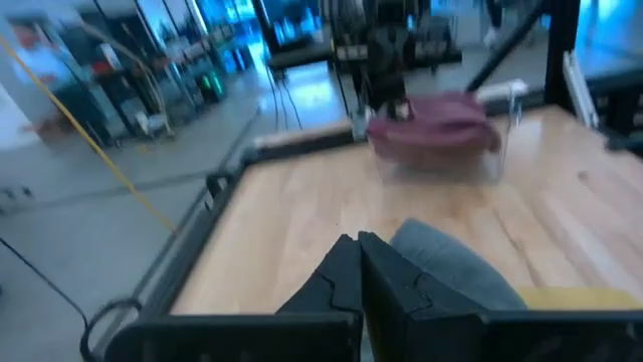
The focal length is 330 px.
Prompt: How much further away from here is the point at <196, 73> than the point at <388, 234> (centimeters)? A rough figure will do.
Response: Around 420cm

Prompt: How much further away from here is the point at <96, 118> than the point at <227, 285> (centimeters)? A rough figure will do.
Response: Around 359cm

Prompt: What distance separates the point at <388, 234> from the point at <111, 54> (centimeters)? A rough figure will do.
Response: Around 468cm

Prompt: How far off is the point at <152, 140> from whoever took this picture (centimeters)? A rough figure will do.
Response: Around 433cm

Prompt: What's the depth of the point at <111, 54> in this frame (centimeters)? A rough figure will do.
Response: Around 394cm

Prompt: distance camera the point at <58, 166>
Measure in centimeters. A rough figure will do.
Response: Around 434cm

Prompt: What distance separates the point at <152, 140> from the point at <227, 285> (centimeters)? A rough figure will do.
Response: Around 445cm

